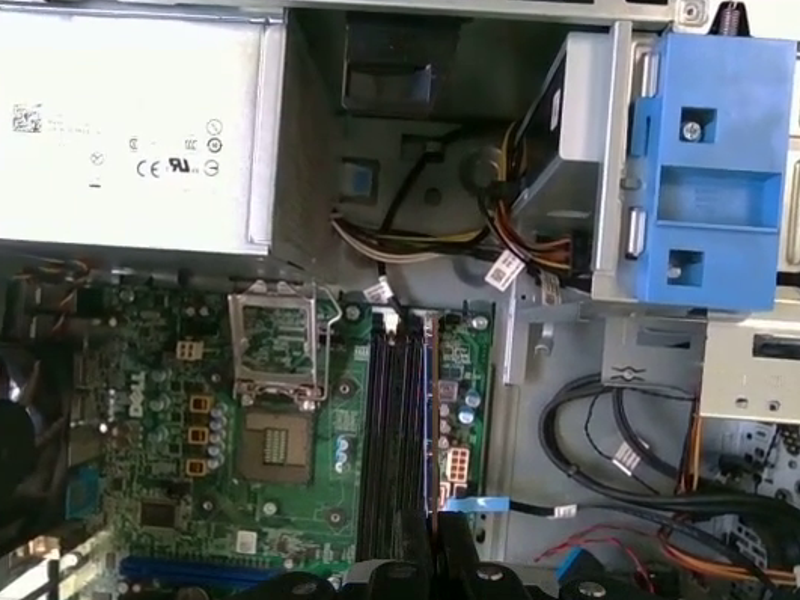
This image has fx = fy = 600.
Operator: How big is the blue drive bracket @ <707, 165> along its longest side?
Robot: Judging from the image, the blue drive bracket @ <707, 165> is about 81 mm long.
